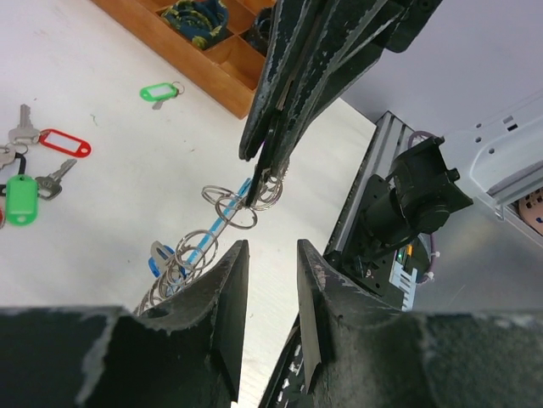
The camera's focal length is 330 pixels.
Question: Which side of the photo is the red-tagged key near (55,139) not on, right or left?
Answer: right

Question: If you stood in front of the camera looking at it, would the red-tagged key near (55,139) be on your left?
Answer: no

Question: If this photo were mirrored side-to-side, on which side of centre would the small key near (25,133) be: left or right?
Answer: right

